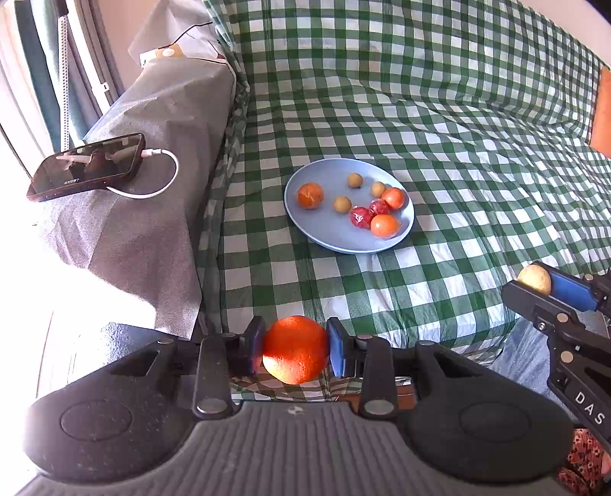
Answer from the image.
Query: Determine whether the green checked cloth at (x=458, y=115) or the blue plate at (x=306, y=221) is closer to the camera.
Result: blue plate
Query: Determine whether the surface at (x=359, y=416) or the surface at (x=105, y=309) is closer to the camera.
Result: surface at (x=359, y=416)
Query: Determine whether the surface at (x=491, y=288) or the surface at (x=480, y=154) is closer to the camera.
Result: surface at (x=491, y=288)
